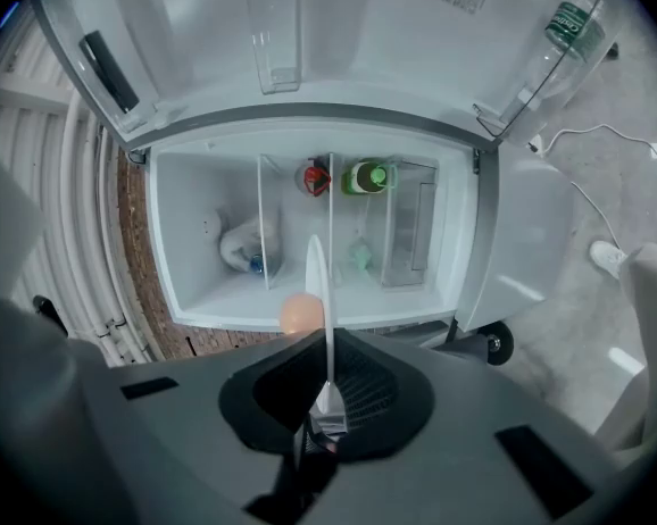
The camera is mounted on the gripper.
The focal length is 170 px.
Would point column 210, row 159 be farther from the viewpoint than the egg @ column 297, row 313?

Yes

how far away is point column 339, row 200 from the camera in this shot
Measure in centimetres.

Somewhere near 69.3 cm.

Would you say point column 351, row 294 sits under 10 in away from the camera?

No

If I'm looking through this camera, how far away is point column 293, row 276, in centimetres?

It's 62.0 cm away.

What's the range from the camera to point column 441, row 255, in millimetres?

438 mm or so.

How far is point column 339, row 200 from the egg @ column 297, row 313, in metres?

About 0.636 m, straight-line.

